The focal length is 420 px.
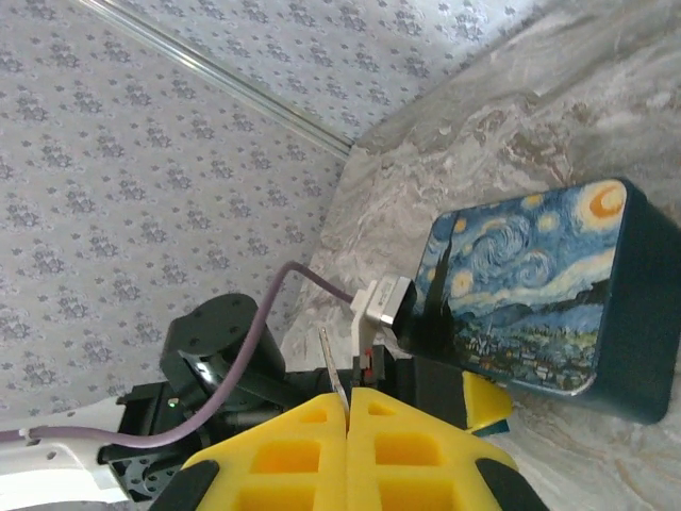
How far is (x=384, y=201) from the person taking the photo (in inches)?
26.10

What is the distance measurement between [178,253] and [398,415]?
793 mm

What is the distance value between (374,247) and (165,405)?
38.8cm

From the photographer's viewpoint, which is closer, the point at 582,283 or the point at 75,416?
the point at 582,283

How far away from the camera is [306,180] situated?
3.086 feet

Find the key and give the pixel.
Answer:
(332, 367)

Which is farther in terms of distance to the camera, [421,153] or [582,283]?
[421,153]

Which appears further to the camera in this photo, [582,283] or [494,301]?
[494,301]

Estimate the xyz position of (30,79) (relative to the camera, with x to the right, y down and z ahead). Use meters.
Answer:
(-0.543, -0.308, 0.716)

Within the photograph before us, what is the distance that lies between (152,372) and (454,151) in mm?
645

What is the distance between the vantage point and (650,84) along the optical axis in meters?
0.331

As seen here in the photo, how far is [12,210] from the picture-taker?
0.687 meters

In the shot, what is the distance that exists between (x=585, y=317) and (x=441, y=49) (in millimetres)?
541

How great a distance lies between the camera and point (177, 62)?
0.833 m

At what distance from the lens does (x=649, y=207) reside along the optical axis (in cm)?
23.2

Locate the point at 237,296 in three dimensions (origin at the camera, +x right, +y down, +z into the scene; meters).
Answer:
(-0.073, 0.028, 0.292)

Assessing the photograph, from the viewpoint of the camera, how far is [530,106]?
17.63 inches

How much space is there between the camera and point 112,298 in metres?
0.742
